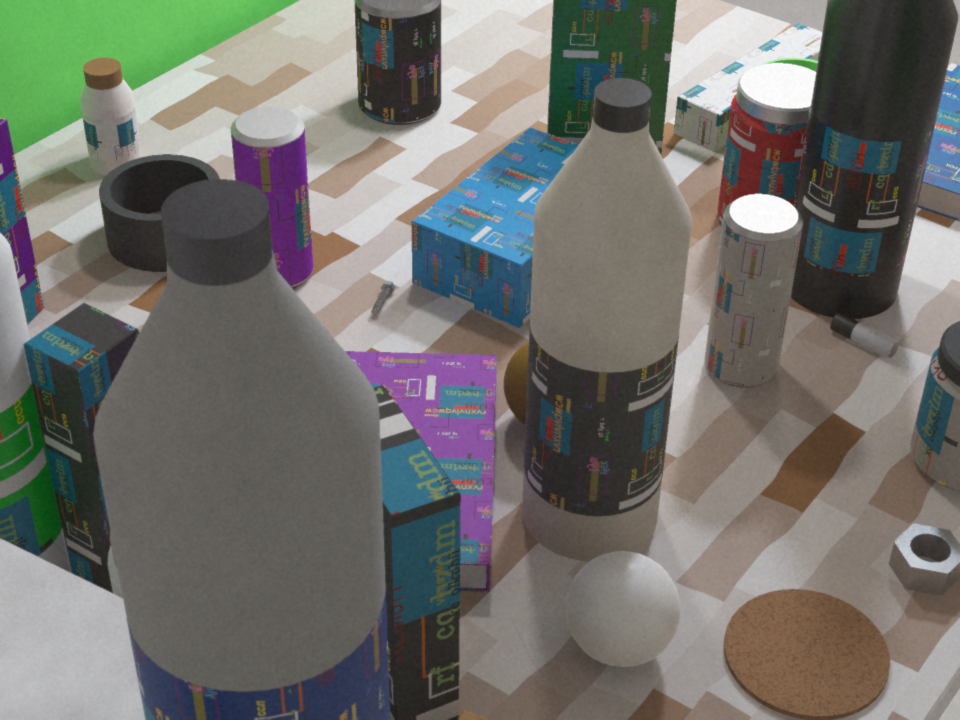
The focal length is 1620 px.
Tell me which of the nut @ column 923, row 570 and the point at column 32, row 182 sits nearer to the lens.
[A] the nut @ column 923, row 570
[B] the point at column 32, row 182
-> [A]
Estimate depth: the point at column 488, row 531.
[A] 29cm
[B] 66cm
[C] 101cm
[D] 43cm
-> [C]
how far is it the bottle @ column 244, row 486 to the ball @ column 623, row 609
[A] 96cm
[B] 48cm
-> [B]
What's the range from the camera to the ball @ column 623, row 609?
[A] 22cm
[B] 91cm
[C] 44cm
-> [B]
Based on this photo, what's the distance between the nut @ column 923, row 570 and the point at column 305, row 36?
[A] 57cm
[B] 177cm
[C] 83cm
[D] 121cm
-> [C]
